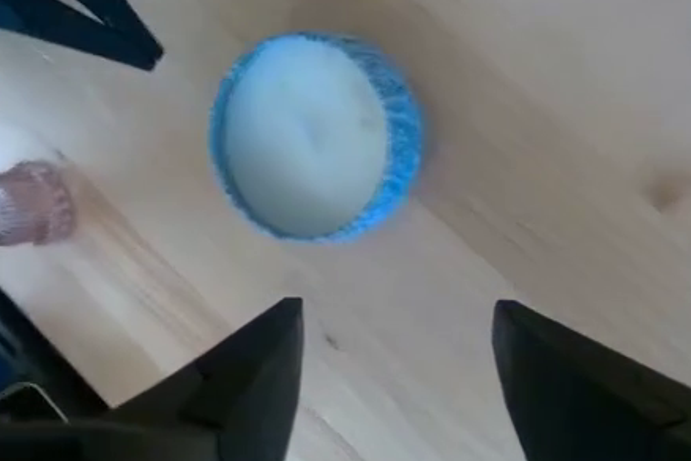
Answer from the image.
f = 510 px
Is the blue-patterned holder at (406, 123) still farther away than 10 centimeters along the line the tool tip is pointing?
no
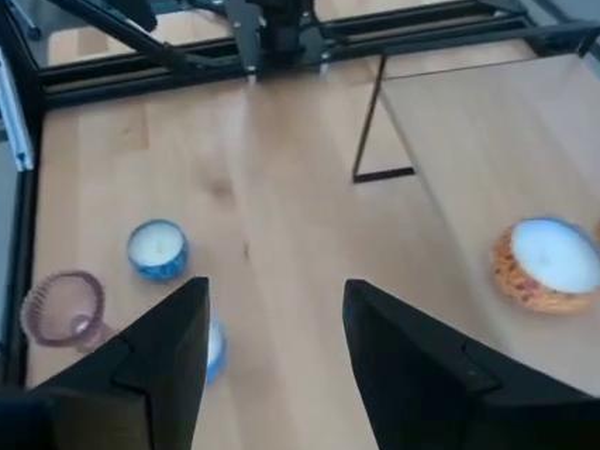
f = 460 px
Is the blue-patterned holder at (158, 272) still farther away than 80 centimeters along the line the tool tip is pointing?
no
